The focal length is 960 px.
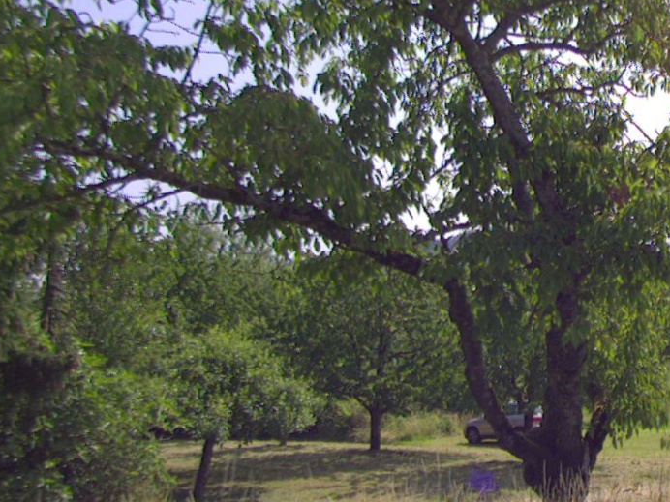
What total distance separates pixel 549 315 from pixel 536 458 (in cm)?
162

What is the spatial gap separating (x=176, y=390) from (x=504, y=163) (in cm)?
1488

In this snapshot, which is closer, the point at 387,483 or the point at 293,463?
the point at 387,483

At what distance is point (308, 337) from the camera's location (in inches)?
1103

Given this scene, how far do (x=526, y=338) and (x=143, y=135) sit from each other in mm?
3305

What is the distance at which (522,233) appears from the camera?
714cm

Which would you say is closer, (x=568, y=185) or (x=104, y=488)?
(x=568, y=185)

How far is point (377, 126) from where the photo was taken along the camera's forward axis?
7.17 metres

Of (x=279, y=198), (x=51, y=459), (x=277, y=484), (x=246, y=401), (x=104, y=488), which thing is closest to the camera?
(x=279, y=198)

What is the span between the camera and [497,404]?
8.66m

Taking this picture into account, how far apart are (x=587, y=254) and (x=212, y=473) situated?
72.4 feet

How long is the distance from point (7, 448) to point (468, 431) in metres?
23.9

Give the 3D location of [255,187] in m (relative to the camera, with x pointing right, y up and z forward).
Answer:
(-0.55, 0.44, 7.37)

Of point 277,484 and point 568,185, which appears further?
point 277,484

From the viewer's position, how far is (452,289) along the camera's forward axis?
8.00 metres

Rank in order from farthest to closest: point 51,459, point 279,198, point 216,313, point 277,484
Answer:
point 216,313 → point 277,484 → point 51,459 → point 279,198

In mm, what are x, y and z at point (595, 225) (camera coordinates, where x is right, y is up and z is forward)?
(1878, 188, 6782)

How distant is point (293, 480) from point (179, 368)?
4275 millimetres

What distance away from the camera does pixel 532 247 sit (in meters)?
6.95

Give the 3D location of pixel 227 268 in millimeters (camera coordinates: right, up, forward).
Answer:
(-1094, -195, 10746)

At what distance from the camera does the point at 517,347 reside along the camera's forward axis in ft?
24.6

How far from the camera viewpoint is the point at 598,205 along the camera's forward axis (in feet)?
23.4

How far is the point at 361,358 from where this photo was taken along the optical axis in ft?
92.8
